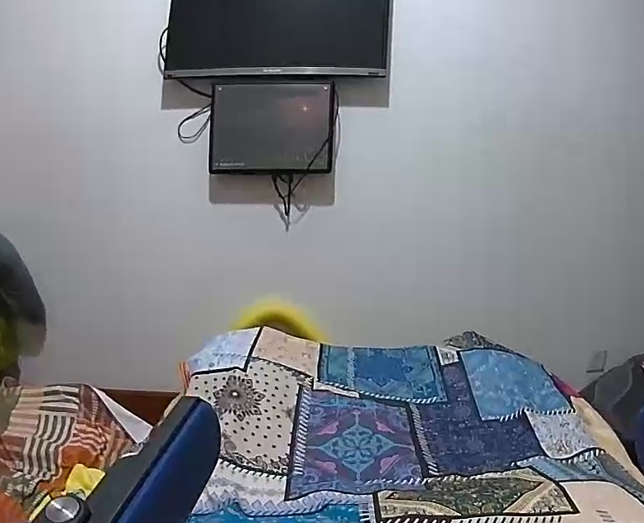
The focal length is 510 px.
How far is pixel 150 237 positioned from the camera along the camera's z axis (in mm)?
1685

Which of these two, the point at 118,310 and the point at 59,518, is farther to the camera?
the point at 118,310

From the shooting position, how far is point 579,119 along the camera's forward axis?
1613 millimetres

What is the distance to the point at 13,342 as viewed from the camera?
1.674 meters

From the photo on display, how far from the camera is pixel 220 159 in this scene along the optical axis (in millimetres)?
1570

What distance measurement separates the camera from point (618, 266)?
1704 mm

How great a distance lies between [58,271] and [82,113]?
562mm

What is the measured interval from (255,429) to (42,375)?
56.02 inches

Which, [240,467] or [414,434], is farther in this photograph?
[414,434]

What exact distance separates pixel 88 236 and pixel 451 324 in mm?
1332

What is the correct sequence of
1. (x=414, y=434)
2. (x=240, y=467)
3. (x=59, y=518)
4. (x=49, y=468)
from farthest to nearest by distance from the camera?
(x=49, y=468) → (x=414, y=434) → (x=240, y=467) → (x=59, y=518)

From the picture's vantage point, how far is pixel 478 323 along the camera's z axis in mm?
1740

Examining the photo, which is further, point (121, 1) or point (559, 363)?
point (559, 363)

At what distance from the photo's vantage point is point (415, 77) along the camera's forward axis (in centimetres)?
159.8

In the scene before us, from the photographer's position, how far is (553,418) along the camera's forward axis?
83.5 cm

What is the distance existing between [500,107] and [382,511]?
1.452 metres

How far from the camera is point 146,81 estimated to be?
5.262ft

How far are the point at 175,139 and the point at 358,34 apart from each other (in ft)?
2.261

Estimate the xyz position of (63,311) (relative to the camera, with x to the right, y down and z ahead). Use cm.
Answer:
(-97.9, 18.2, 172.3)

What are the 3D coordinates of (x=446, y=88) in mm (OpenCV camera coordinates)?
(402, -583, 1603)

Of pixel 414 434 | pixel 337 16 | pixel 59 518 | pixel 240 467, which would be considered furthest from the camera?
pixel 337 16

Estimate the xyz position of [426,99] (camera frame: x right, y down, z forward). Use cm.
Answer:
(33.6, -54.1, 161.1)

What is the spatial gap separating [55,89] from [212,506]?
1594mm
